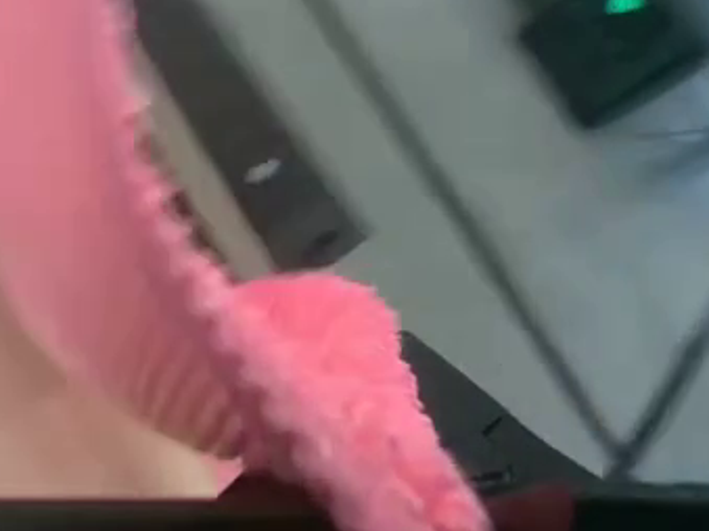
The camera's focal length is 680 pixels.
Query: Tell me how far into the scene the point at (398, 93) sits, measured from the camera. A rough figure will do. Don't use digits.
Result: two hundred two centimetres
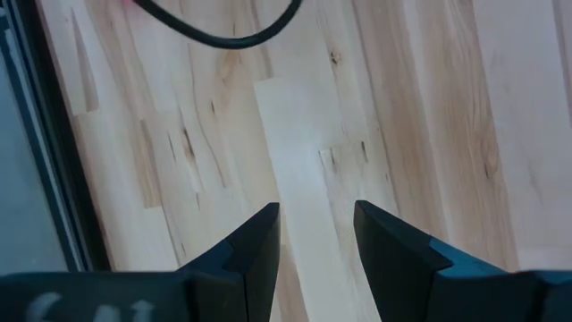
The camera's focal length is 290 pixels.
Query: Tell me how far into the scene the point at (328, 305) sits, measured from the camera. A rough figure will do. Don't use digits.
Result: twenty-six centimetres
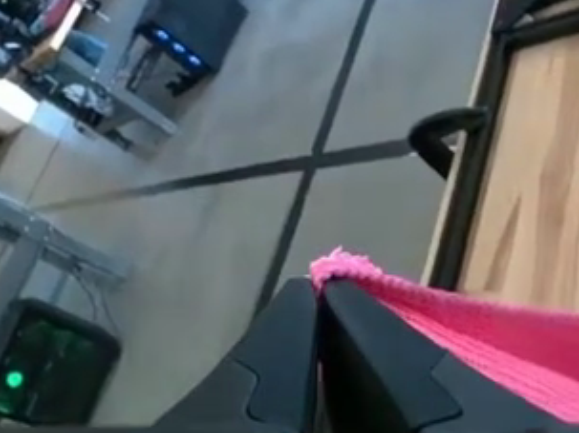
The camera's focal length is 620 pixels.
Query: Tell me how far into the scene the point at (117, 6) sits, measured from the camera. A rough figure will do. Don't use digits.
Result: three hundred fifty-nine centimetres
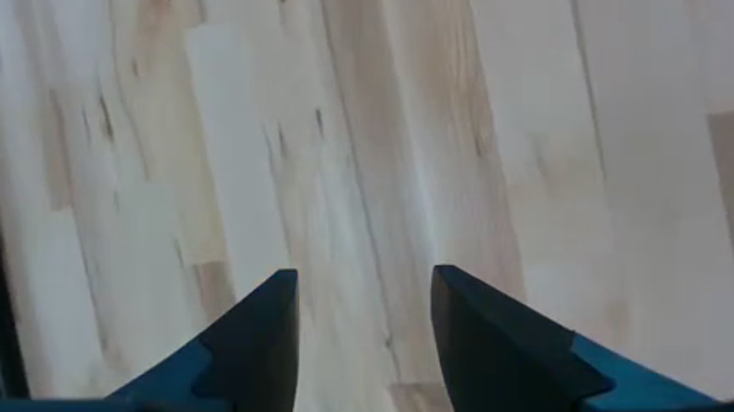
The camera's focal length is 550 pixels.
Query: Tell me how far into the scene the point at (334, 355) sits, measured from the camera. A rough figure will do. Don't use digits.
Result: thirty-three centimetres
